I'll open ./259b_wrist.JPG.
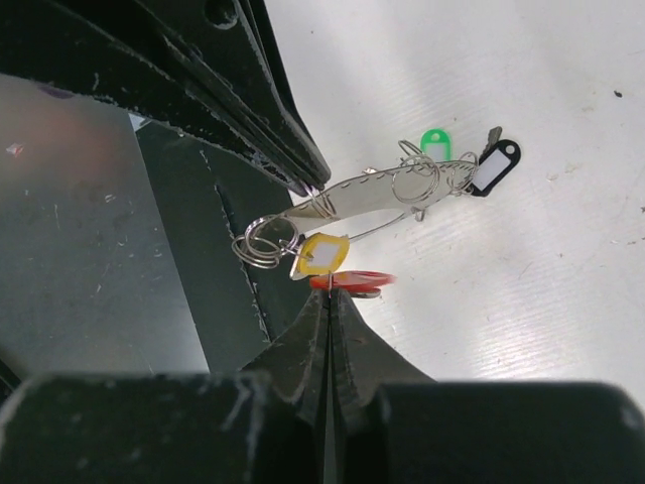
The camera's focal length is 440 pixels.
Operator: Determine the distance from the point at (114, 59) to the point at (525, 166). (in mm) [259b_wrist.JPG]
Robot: About 284 mm.
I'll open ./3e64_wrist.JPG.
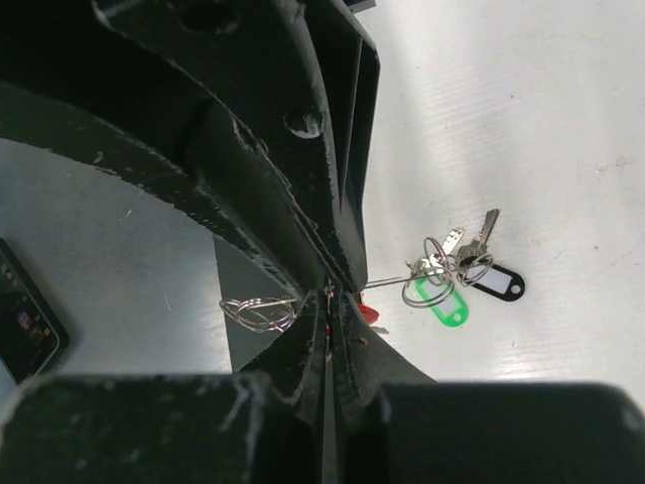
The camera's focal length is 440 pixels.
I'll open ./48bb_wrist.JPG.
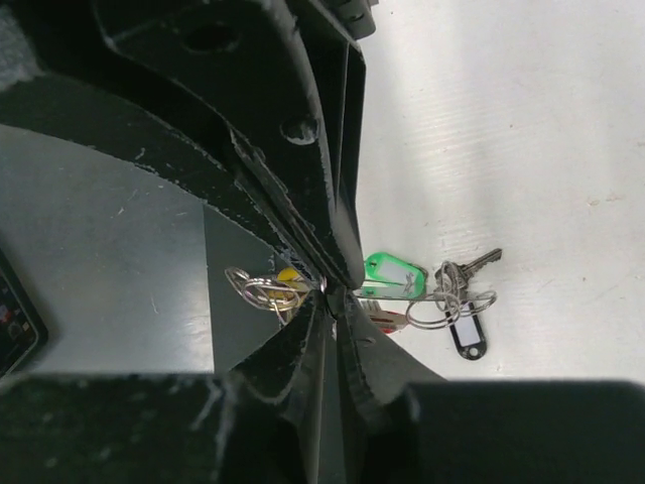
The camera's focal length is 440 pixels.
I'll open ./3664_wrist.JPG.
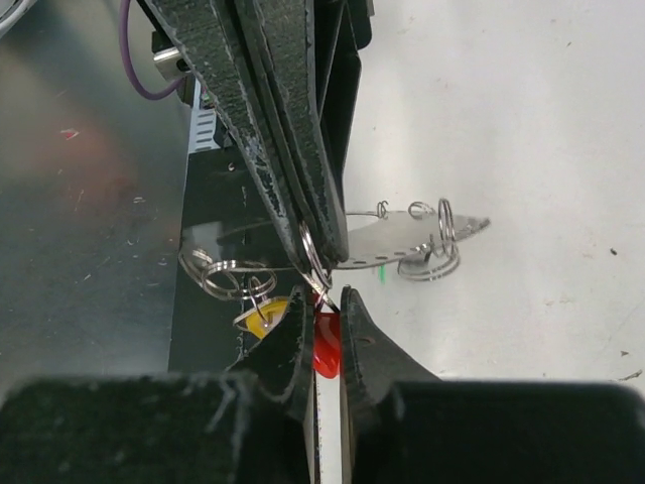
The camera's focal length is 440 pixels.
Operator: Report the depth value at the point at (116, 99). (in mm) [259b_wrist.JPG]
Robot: About 111 mm.
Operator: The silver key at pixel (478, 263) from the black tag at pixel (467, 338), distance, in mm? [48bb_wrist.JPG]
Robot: About 56 mm.
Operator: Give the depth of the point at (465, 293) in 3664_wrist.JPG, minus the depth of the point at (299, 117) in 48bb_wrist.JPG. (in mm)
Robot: 261 mm.
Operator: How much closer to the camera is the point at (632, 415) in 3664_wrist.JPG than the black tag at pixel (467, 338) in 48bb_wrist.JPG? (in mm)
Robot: 289 mm.
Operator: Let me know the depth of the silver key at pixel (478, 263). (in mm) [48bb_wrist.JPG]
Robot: About 323 mm.
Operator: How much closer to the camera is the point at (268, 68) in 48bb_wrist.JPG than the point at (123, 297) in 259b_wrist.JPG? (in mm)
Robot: 353 mm.
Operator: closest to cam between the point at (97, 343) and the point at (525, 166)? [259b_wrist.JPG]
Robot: The point at (525, 166).
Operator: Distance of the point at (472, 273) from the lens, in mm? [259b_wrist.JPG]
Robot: About 318 mm.
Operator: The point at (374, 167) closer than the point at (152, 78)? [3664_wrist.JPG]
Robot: Yes.
